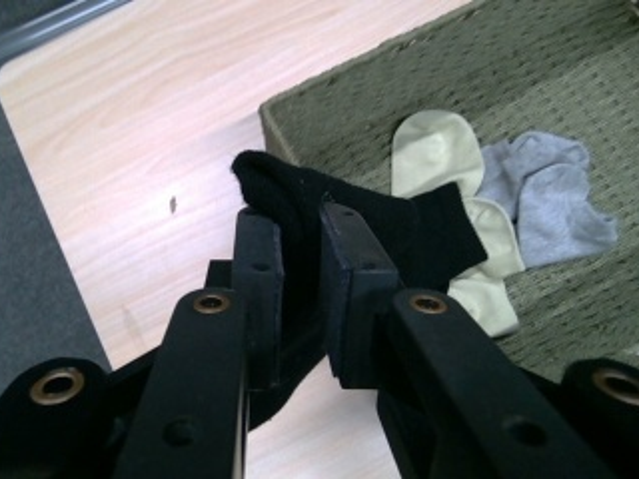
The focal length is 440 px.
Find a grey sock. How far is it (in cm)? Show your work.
Pixel: (566, 232)
Opposite edges: (553, 165), (573, 259)
Size in pixels = √((573 − 553)² + (259 − 165)²) = 96 px
Actual size ≈ 8.1 cm
Depth = focal length × actual size ÷ size in pixels = 440 × 8.1 ÷ 96 = 37.1 cm
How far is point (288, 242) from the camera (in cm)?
11.5
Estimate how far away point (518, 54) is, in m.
0.407
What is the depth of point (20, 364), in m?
1.024
